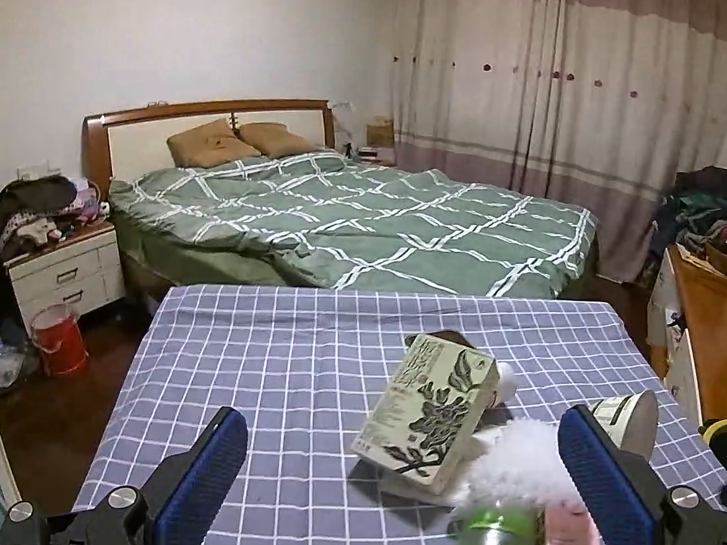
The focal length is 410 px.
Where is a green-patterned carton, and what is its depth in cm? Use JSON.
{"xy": [428, 421], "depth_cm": 29.9}
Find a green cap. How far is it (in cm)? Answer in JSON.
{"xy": [502, 525], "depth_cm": 21.9}
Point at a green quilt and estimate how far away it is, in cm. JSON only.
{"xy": [362, 218], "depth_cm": 153.3}
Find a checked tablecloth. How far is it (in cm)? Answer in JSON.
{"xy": [282, 370], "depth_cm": 41.7}
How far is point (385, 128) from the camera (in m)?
3.427
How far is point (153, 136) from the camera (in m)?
1.838
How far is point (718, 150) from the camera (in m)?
2.157
